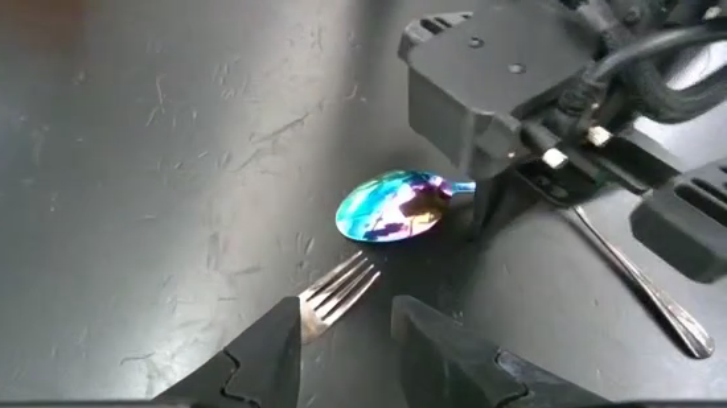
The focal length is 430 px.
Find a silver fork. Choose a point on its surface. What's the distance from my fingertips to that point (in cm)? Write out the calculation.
Where the fingertips would meet: at (347, 316), depth ≈ 11.0 cm
Silver fork: at (335, 292), depth ≈ 23.8 cm
Ahead = object depth − fingertip depth = 23.8 − 11.0 = 12.8 cm
Right of the fingertips ≈ 0.5 cm
Down from the fingertips ≈ 0.9 cm
Straight-line distance = √(ahead² + right² + down²) = √(12.8² + 0.5² + 0.9²) = 12.8 cm
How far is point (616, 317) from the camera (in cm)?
25.0
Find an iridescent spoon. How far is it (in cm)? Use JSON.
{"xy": [393, 206], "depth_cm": 24.1}
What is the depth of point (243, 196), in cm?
25.8
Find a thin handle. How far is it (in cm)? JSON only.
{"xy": [698, 342], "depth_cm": 24.6}
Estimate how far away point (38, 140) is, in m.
0.260
